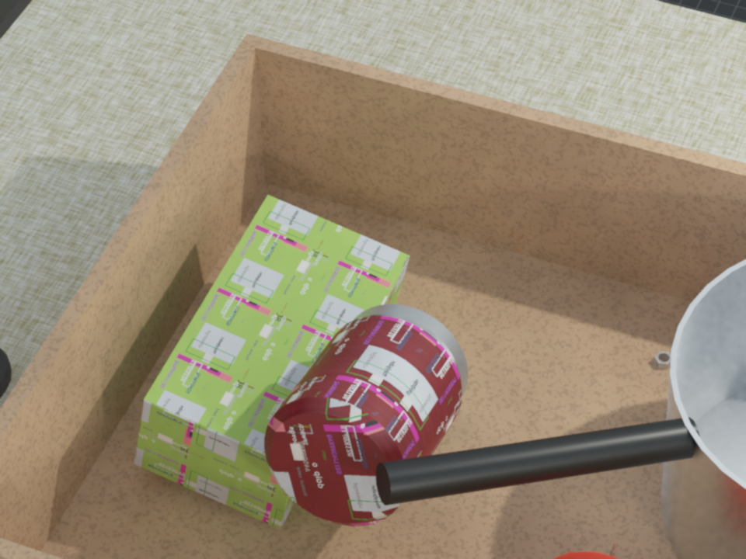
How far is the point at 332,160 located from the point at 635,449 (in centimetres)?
34.5

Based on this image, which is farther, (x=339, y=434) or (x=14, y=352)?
(x=14, y=352)

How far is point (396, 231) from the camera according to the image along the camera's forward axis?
1472mm

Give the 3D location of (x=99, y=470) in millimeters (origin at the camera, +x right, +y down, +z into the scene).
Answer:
(-158, 111, 1349)

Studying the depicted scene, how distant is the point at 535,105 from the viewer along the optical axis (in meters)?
1.552

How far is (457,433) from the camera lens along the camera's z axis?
4.469ft

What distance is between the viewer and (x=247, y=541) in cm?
131.3

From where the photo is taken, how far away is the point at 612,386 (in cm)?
138.4

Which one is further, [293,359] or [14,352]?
[14,352]

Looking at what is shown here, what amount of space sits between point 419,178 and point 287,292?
14.7cm

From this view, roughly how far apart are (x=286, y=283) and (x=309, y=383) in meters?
0.139

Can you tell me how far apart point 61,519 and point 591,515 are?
11.82 inches

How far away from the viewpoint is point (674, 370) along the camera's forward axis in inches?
48.85

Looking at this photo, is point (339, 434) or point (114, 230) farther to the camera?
point (114, 230)

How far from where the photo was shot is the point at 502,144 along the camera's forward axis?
1.394 metres

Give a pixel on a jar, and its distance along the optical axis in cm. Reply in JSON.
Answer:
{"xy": [366, 411], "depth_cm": 119.2}

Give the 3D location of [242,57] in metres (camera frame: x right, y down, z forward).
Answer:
(-0.079, -0.134, 1.411)

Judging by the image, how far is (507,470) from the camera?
1.180 metres
